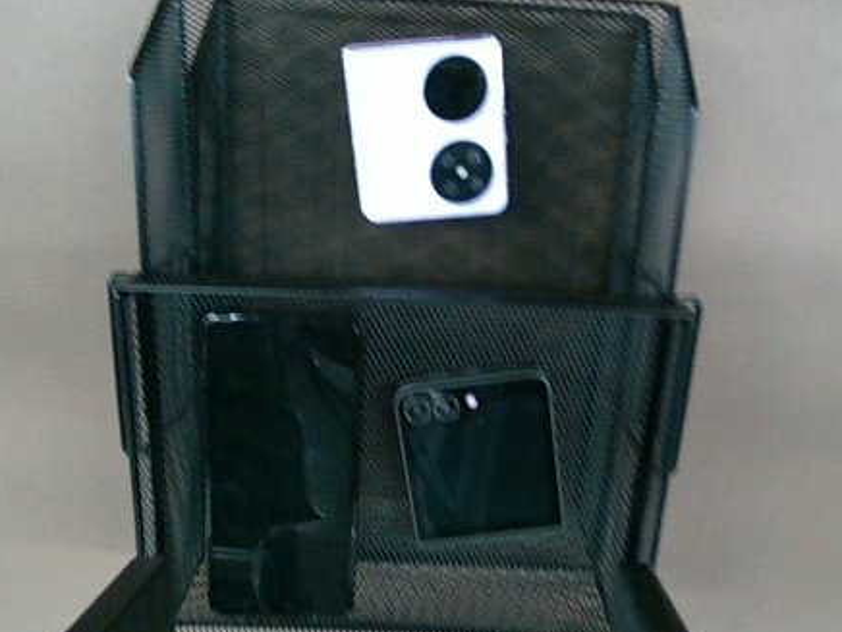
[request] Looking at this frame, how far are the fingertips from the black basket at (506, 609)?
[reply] 28.0 cm
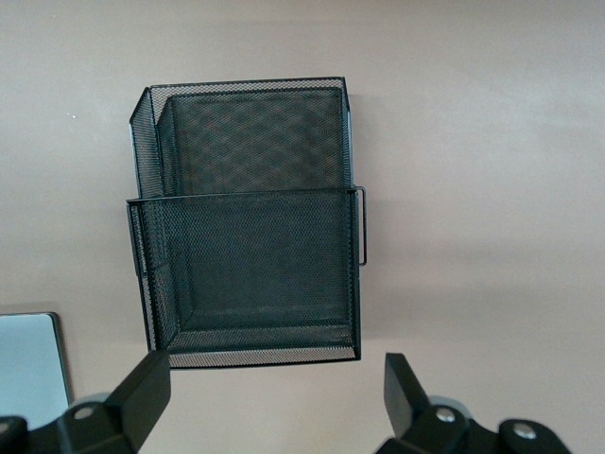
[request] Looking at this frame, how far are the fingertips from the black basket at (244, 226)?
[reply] 39.1 cm
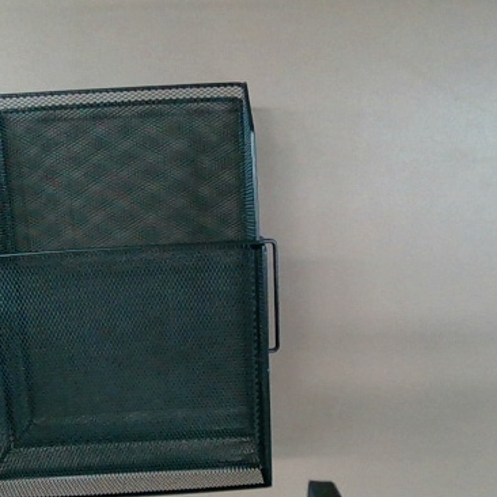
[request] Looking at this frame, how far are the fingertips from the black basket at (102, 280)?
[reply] 39.5 cm
